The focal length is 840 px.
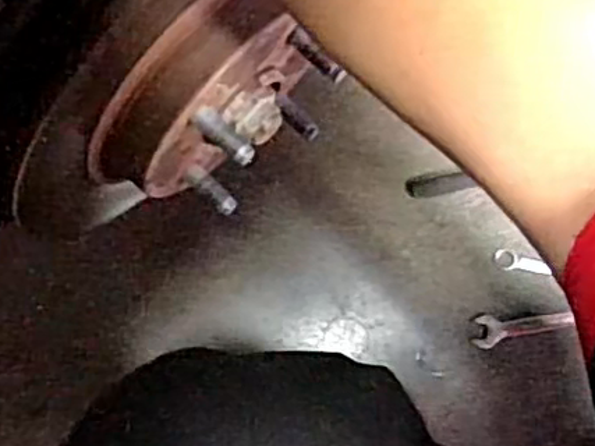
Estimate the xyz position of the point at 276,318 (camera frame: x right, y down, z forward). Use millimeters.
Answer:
(-17, 91, 804)

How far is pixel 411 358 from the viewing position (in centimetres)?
76.7

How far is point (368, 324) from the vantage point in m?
0.780

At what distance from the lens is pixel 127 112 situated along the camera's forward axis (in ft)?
1.374

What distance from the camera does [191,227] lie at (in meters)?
0.813

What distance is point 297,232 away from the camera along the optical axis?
2.644 feet

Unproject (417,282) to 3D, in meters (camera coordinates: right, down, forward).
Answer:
(0.116, 0.057, 0.788)

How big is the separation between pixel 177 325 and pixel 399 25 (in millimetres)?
619

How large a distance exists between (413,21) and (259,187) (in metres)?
0.594

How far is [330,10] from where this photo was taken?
0.240 m

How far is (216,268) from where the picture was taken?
81.4 cm

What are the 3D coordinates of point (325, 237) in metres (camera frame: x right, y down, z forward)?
(0.029, 0.015, 0.802)

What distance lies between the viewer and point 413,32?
0.738 feet

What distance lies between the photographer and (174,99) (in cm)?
41.1
